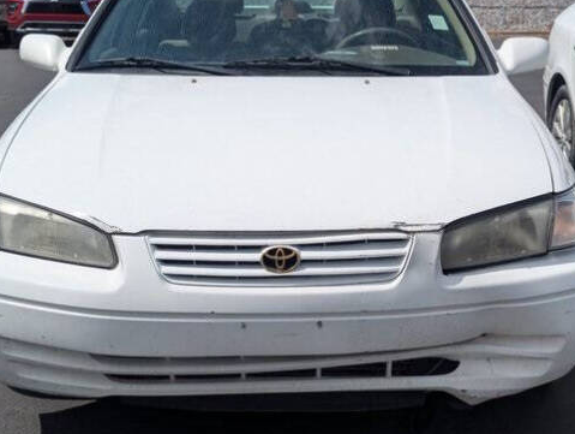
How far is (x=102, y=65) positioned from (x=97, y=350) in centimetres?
167

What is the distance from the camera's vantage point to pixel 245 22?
4593 millimetres

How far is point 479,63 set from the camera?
14.3 ft

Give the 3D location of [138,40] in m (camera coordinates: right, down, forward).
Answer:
(-0.61, -0.72, 4.57)

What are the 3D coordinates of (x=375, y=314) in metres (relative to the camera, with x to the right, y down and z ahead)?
(0.23, 0.26, 2.99)

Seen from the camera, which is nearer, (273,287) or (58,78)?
(273,287)

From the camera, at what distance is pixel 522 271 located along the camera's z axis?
123 inches

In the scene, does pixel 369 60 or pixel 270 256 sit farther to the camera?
pixel 369 60

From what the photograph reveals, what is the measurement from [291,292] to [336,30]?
6.30 ft

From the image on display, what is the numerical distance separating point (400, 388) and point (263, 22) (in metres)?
1.99

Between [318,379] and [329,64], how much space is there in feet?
5.31

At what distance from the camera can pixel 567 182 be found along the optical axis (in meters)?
3.38

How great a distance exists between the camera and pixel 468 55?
4.43 meters

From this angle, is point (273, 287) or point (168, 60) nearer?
point (273, 287)

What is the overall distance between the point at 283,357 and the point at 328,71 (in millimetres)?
1569

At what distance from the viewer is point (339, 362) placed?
3.06m

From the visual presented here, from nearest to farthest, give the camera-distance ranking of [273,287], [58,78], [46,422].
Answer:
[273,287], [46,422], [58,78]

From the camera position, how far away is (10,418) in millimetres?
3696

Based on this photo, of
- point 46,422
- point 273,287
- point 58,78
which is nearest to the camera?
point 273,287

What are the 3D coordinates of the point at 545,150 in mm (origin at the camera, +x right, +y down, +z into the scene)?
(798, -204, 3479)

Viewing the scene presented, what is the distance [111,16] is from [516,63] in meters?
1.73

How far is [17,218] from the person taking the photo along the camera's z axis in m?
3.21

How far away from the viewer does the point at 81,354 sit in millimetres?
3083
